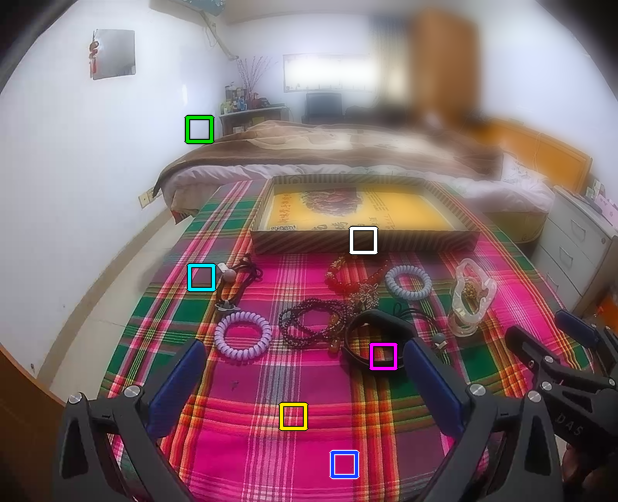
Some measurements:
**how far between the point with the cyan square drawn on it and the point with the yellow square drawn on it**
19.6 cm

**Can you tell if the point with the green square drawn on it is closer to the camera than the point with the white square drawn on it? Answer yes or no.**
no

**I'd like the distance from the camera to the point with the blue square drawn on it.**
11.7 cm

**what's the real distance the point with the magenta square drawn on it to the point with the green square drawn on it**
246.4 cm

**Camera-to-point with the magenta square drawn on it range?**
18.4 cm

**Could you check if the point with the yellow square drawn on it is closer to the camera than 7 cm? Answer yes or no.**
no

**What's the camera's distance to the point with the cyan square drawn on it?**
27.1 cm

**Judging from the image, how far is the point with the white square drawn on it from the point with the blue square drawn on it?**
24.0 cm

